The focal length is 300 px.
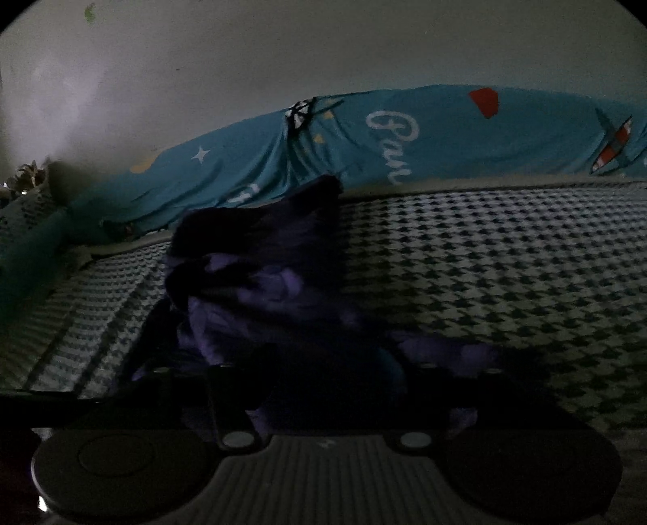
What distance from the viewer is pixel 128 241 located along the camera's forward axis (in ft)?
1.933

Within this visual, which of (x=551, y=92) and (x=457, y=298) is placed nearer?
(x=457, y=298)

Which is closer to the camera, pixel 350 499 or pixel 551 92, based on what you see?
pixel 350 499

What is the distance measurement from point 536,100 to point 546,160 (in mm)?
115

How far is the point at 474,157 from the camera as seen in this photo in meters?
0.427

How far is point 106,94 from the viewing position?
1.613ft

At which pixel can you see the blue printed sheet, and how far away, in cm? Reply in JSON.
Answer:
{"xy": [445, 133], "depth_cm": 42.4}

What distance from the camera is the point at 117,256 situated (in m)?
0.555

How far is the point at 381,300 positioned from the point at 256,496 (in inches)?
9.94

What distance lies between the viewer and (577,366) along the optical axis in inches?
6.66

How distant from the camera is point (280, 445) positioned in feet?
0.184

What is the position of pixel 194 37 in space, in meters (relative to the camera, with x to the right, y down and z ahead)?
(-0.271, -0.507, 0.429)

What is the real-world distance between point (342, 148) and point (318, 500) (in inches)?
19.39

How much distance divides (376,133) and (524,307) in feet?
1.154

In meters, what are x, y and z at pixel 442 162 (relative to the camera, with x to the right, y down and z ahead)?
(0.188, -0.196, 0.441)

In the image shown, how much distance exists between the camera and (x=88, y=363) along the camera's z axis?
0.297 m

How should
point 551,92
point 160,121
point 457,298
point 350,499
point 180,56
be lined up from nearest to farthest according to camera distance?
point 350,499
point 457,298
point 551,92
point 180,56
point 160,121

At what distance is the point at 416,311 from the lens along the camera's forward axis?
26.5cm
